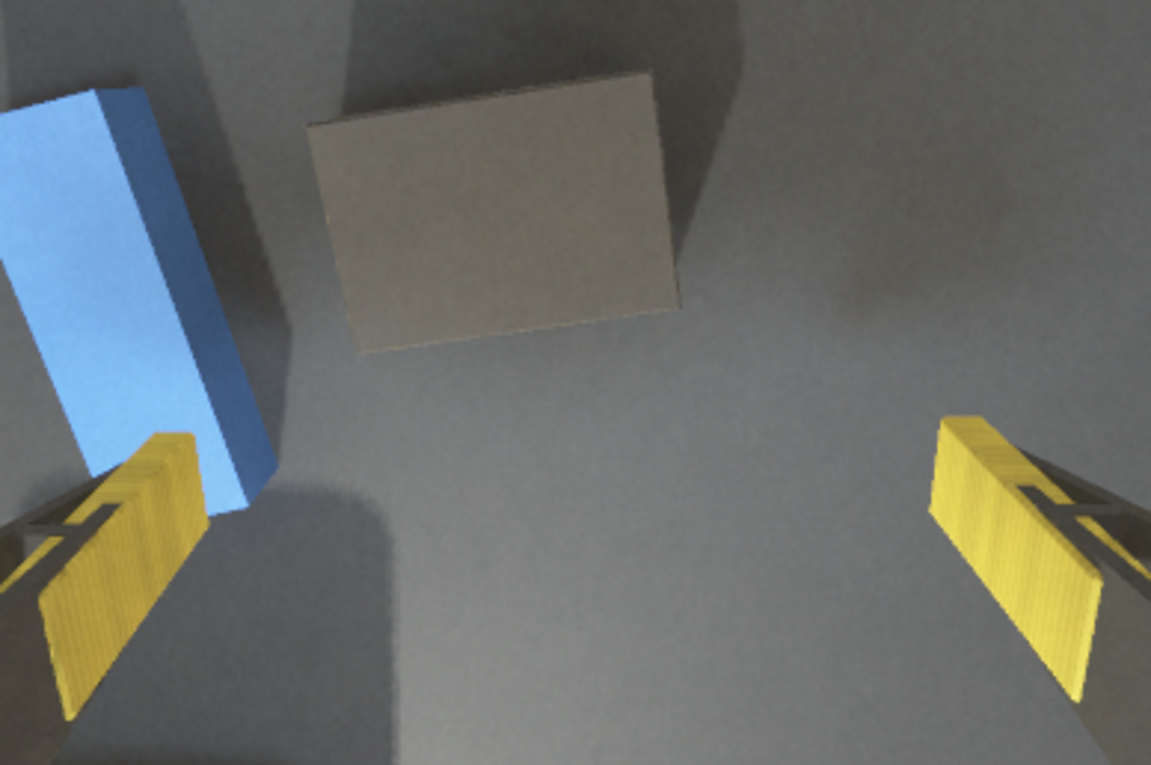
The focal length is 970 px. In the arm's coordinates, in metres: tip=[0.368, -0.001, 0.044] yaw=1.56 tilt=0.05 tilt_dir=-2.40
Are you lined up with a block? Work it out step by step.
Block: at (499, 212)
Where the gripper would land: (576, 348)
Offset right in the picture ≈ -0.012 m
Offset up in the picture ≈ 0.032 m
Picture right, in the arm's axes = (cos(yaw), sin(yaw)) = (cos(1.56), sin(1.56)) = (0.011, 1.000)
Picture up, in the arm's axes = (-sin(yaw), cos(yaw)) = (-1.000, 0.011)
Move = offset right × picture right + offset up × picture up = -0.012 × (0.011, 1.000) + 0.032 × (-1.000, 0.011) = (-0.032, -0.012) m
Target = tip + move = (0.368, -0.001) + (-0.032, -0.012) = (0.336, -0.013) m
Distance to move = √((-0.032)² + (-0.012)²) = 0.034 m
Lined up (within 0.02 m)? 0.034 ≥ 0.02, so no
